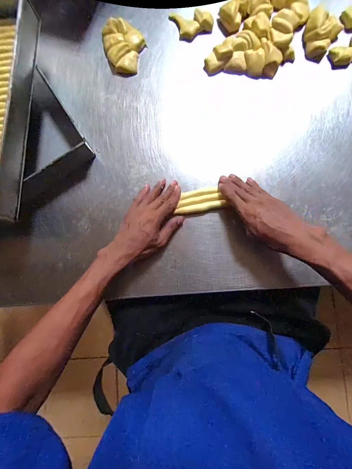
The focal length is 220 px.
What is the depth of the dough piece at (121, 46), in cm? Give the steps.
Endpoints: (122, 18), (122, 75)
True span ≈ 12.2 cm
Span in the image = 75 - 18 = 57 px
Depth = focal length * true span / span in the image = 220 * 12.2 / 57 = 47.1 cm
